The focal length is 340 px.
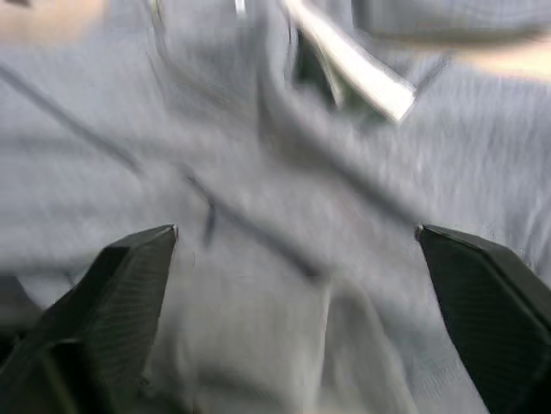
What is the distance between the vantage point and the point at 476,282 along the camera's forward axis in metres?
0.074

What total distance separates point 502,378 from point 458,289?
20mm

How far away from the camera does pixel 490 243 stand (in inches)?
3.05

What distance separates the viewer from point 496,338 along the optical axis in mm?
68

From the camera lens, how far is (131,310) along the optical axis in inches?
2.81

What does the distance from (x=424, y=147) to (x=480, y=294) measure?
0.423ft

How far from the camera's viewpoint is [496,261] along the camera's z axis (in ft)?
0.230

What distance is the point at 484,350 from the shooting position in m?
0.072

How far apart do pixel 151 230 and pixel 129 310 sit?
29 mm

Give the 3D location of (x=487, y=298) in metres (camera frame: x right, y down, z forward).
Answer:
(0.044, 0.019, 0.070)

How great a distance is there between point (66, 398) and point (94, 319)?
14 mm

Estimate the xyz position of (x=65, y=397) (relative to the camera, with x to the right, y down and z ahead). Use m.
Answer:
(-0.035, 0.032, 0.057)

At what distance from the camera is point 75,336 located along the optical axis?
0.055 metres

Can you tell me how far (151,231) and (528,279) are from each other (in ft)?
0.287

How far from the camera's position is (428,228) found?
98mm

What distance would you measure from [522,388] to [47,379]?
0.082 meters

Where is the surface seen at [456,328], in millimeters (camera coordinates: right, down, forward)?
(45, 30, 83)

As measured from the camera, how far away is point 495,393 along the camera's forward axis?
6.9 centimetres
